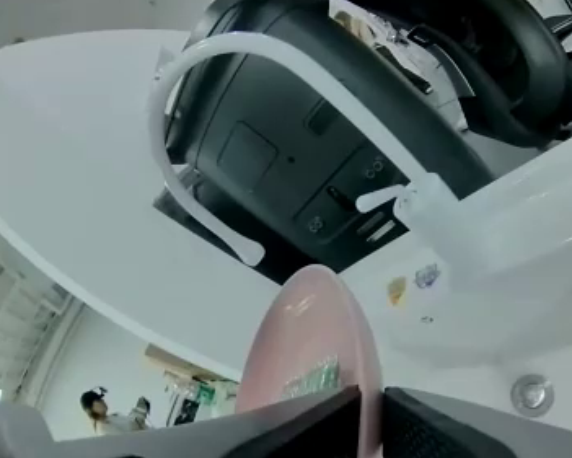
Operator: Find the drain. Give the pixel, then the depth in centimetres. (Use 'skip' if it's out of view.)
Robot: x=532, y=393, 16.0 centimetres
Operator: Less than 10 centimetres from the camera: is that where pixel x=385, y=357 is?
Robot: No.
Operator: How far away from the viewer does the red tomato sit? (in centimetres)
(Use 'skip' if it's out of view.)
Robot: skip
